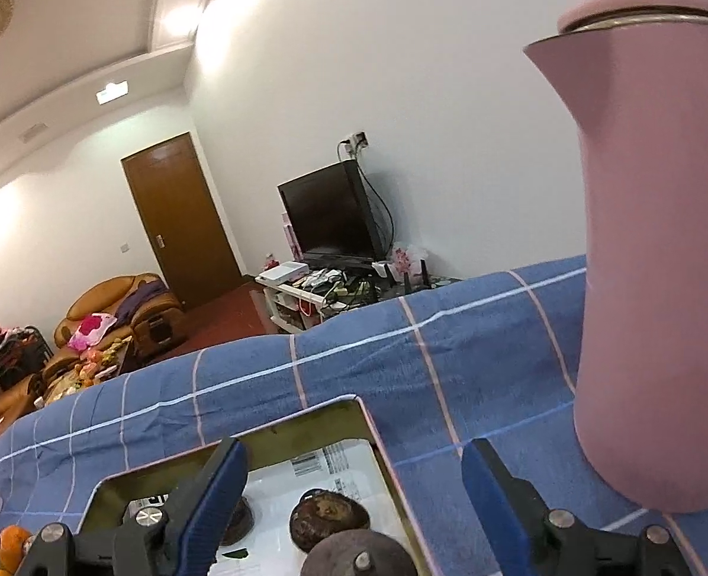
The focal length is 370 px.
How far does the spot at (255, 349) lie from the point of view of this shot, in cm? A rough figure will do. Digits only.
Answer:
27
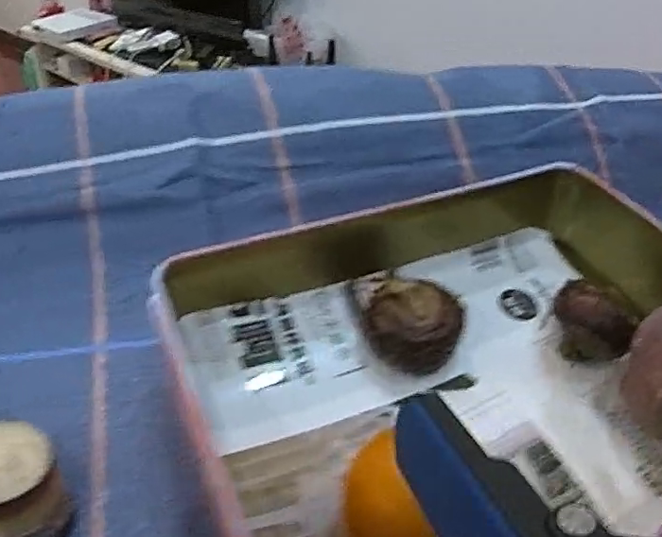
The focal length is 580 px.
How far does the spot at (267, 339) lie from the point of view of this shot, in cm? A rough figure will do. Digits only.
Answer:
21
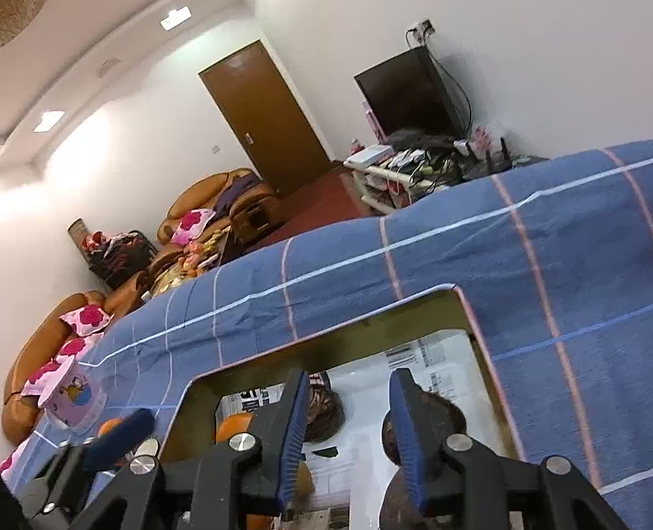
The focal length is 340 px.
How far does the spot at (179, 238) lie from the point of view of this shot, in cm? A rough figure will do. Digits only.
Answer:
336
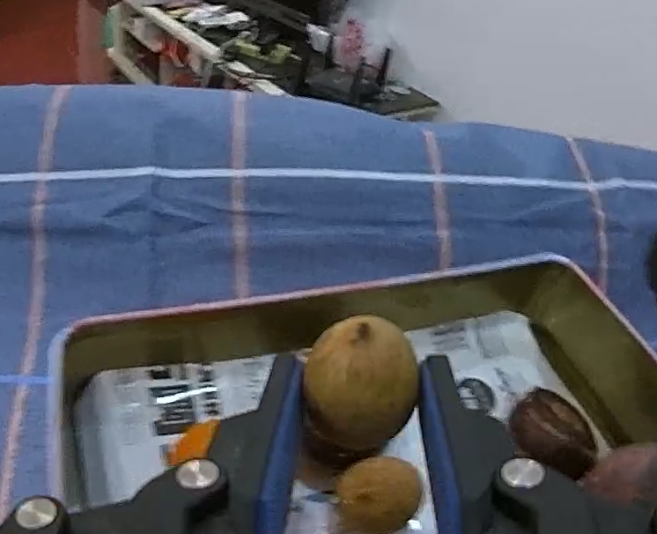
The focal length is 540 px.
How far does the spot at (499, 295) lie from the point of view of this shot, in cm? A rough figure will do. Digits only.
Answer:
22
